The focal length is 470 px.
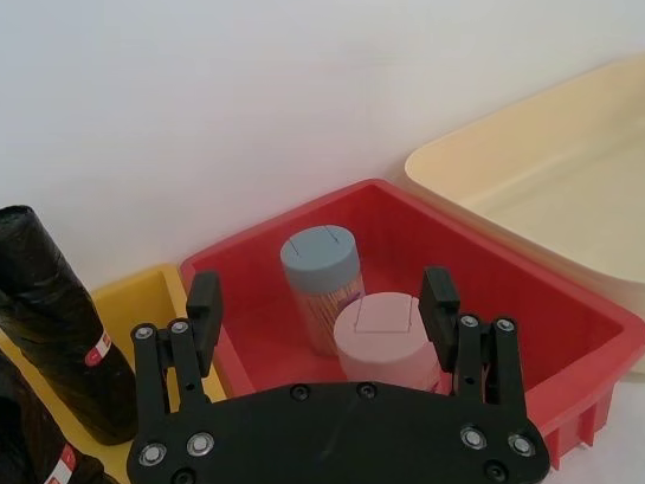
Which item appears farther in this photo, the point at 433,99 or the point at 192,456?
the point at 433,99

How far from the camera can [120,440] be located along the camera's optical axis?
0.31m

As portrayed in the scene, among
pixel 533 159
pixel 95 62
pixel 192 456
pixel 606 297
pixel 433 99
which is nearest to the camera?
pixel 192 456

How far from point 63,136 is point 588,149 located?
50.8 cm

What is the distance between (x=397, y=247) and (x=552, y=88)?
256 mm

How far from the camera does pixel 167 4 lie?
11.60 inches

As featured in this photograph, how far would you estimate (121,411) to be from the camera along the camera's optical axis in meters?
0.30

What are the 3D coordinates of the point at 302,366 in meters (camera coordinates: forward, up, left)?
(0.337, -0.090, 0.015)

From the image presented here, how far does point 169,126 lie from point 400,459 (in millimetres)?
285

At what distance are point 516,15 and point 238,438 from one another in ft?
1.52

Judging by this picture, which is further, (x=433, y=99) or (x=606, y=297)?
(x=433, y=99)

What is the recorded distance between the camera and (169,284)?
0.34 m

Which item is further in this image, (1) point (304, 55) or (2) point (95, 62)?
(1) point (304, 55)

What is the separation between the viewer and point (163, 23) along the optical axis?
298 mm

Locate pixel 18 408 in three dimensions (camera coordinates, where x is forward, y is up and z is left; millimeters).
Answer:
(160, -59, 108)

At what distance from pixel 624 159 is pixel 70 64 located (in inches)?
20.30

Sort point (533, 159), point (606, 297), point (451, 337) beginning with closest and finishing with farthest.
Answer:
point (451, 337) → point (606, 297) → point (533, 159)

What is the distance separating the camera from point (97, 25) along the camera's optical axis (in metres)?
0.28

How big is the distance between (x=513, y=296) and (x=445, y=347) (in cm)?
15.8

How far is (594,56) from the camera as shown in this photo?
1.654 ft

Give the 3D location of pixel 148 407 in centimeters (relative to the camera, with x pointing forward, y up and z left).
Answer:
(12.7, -4.6, 4.8)

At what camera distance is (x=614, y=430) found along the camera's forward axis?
0.26 metres

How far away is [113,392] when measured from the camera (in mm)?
292
